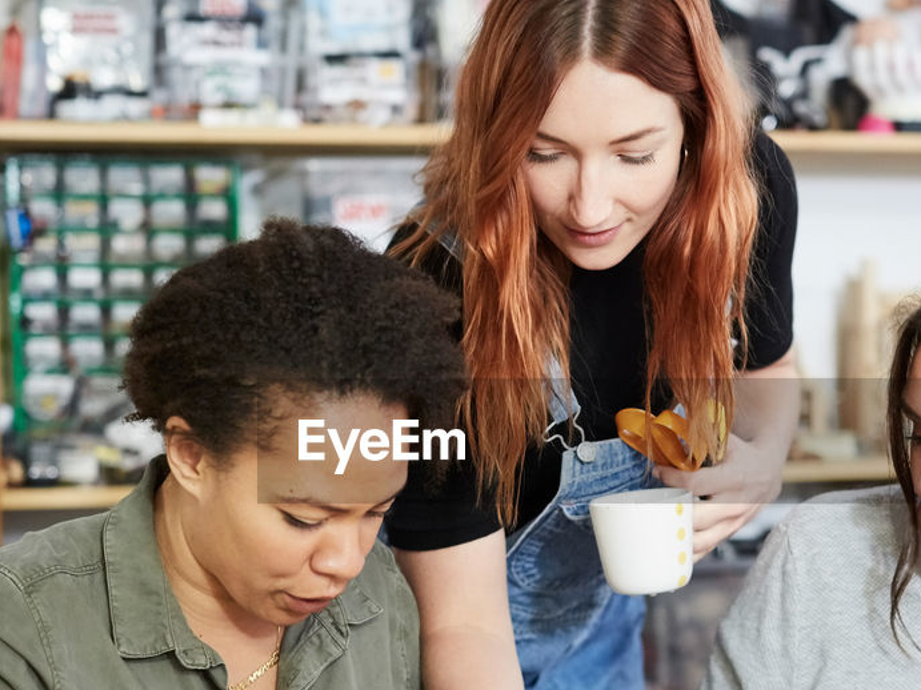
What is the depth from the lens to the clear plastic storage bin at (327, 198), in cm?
248.2
